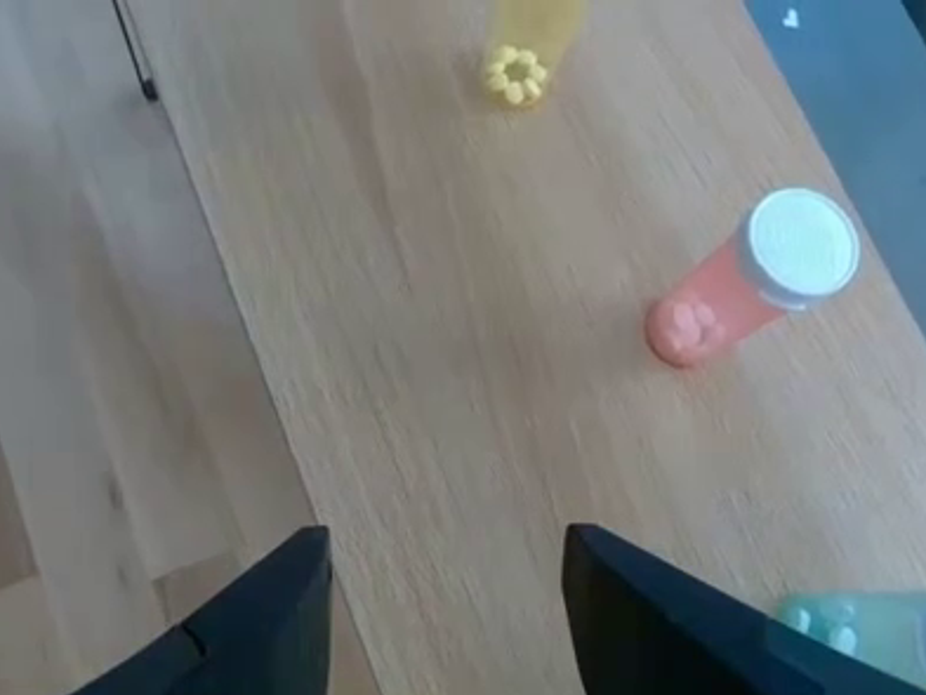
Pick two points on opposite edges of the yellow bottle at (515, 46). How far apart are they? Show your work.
Real size ~ 2.3 cm
Opposite edges: (489, 41), (561, 57)
Apparent size = sqrt((561 - 489)**2 + (57 - 41)**2) = 74 px
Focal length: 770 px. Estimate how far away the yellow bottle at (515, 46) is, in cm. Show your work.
Distance from the camera = focal length * real size / apparent size = 770 * 2.3 / 74 = 23.9 cm
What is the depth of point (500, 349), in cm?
22.5
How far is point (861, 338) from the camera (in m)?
0.236
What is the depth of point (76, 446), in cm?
35.1
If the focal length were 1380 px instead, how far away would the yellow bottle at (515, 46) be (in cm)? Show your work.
Distance from the camera = focal length * real size / apparent size = 1380 * 2.3 / 74 = 42.9 cm
